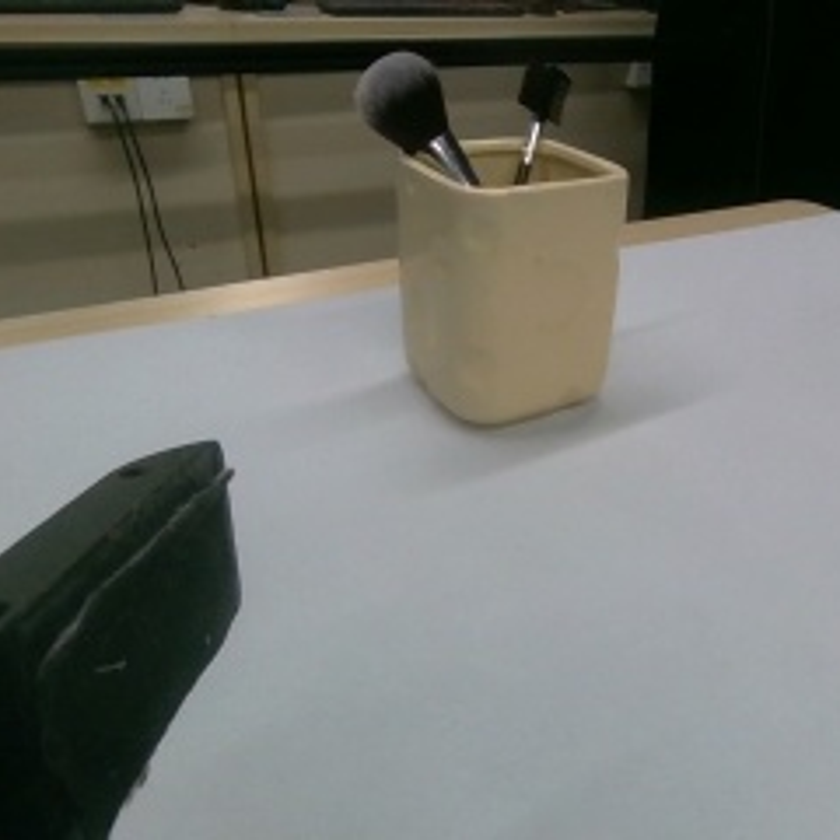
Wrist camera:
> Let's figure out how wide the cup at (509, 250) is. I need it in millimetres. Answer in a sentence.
The real-world width of the cup at (509, 250) is close to 96 millimetres.
